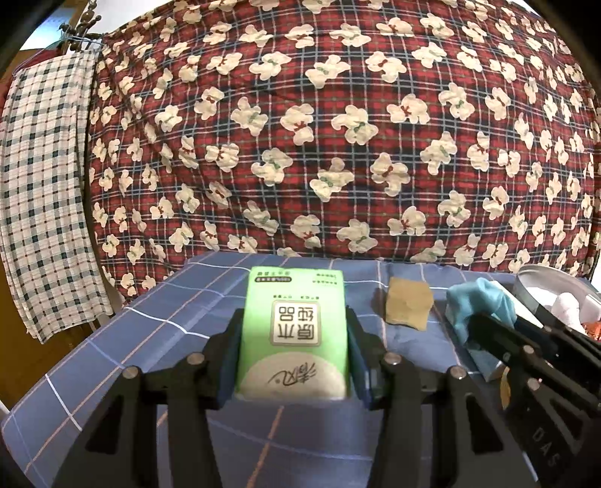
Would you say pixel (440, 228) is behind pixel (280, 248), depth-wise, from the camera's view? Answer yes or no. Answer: no
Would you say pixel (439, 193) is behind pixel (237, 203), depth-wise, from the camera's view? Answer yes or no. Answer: no
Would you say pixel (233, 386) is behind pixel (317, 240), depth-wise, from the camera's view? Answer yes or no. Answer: no
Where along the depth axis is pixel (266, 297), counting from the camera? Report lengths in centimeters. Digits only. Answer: 10.7
